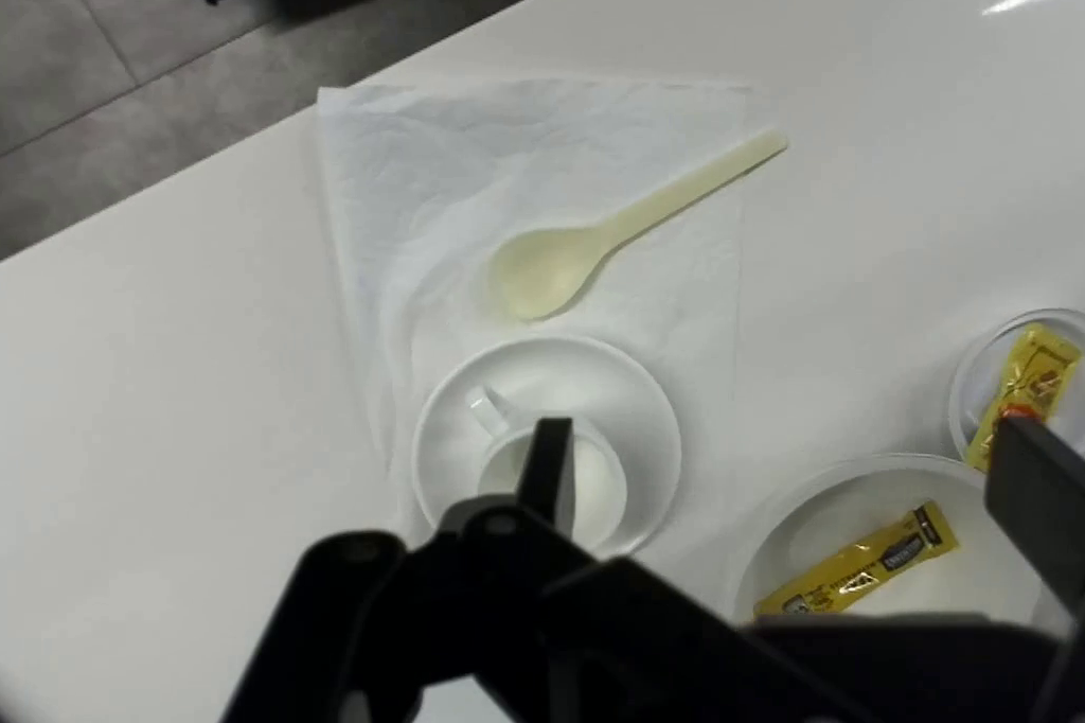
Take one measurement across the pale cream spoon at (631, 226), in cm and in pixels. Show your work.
True span: about 14.6 cm
Endpoints: (489, 298), (781, 152)
Span in pixels = sqrt((781 - 489)^2 + (298 - 152)^2) = 326 px
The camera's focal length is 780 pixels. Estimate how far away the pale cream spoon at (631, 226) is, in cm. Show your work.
Depth = focal length * true span / span in pixels = 780 * 14.6 / 326 = 34.9 cm
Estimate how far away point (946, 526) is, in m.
0.390
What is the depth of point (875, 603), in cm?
40.9
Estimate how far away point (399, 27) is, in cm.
100.5
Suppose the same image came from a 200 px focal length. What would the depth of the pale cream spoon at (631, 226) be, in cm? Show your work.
Depth = focal length * true span / span in pixels = 200 * 14.6 / 326 = 9.0 cm
